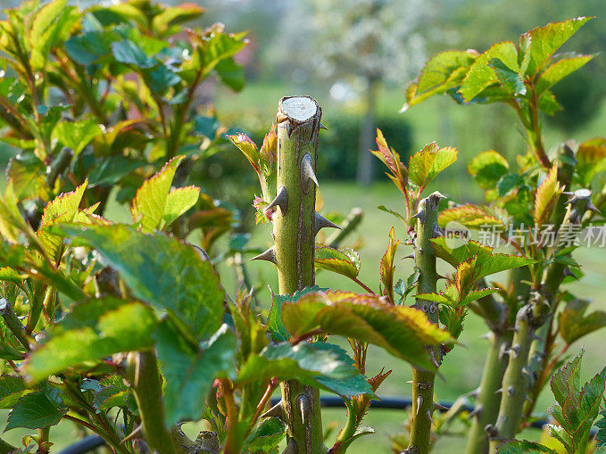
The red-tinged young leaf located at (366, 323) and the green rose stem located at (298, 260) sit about 10.8 cm from each other.
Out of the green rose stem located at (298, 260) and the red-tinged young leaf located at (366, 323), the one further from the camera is the green rose stem.
